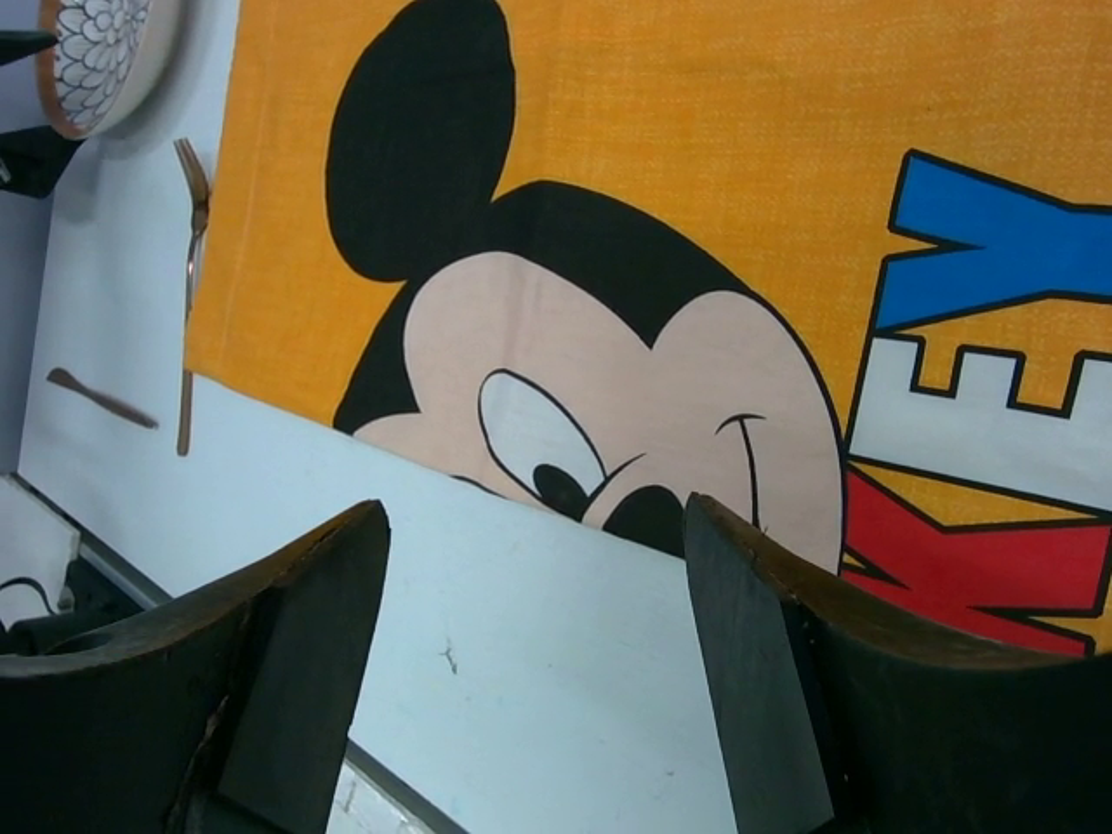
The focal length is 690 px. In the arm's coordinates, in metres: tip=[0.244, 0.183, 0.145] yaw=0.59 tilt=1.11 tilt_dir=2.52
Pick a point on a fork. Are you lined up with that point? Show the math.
Fork: at (191, 165)
Spot straight below the gripper: (739, 506)
Gap right in the picture: about -0.363 m
Gap up in the picture: about 0.231 m
Picture right, in the arm's axes = (cos(yaw), sin(yaw)) = (cos(0.59), sin(0.59)) = (0.831, 0.556)
Picture up, in the arm's axes = (-sin(yaw), cos(yaw)) = (-0.556, 0.831)
Move = gap right * picture right + gap up * picture up = -0.363 * (0.831, 0.556) + 0.231 * (-0.556, 0.831) = (-0.430, -0.010) m
New position = tip + move = (0.244, 0.183) + (-0.430, -0.010) = (-0.186, 0.173) m
Length of the move = sqrt((-0.430)^2 + (-0.010)^2) = 0.430 m
Lined up (within 0.02 m)? 0.430 >= 0.02, so no
